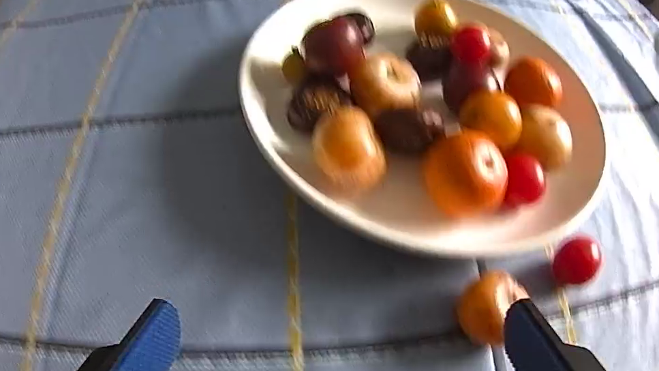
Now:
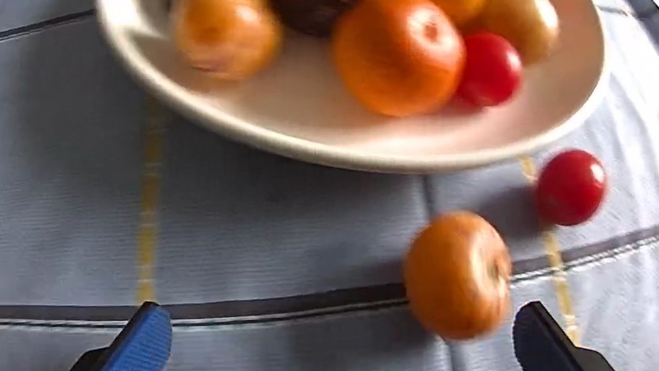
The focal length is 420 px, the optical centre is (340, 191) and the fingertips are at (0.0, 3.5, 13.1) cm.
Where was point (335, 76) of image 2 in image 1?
[424, 189]
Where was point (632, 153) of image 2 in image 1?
[625, 231]
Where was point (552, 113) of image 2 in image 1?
[565, 211]
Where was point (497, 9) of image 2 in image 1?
[529, 135]
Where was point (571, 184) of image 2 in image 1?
[577, 257]
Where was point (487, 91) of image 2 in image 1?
[522, 198]
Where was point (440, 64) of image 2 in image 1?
[494, 184]
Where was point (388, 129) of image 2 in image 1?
[458, 226]
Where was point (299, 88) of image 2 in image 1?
[398, 195]
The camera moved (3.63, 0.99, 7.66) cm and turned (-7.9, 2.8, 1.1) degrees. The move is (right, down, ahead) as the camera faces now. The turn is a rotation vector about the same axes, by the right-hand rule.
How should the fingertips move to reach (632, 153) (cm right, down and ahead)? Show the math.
Same point in image 1: (625, 231)
Lens distortion: too large to triangulate
Estimated depth ≈ 18.5 cm
Right of the camera ≈ 15.6 cm
Down from the camera ≈ -2.0 cm
From the fingertips = (right, down, depth) - fingertips = (15.6, -2.0, 18.5) - (0.0, 3.5, 13.1) = (15.6, -5.5, 5.4) cm
Would closing now pinch that exact spot? no
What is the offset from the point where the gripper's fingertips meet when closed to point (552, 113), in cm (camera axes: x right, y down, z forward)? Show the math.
Same point in image 1: (565, 211)
Lens distortion: too large to triangulate
Estimated depth ≈ 15.3 cm
Right of the camera ≈ 8.6 cm
Down from the camera ≈ -3.1 cm
From the fingertips = (right, down, depth) - fingertips = (8.6, -3.1, 15.3) - (0.0, 3.5, 13.1) = (8.6, -6.6, 2.2) cm
Would closing now pinch that exact spot? no
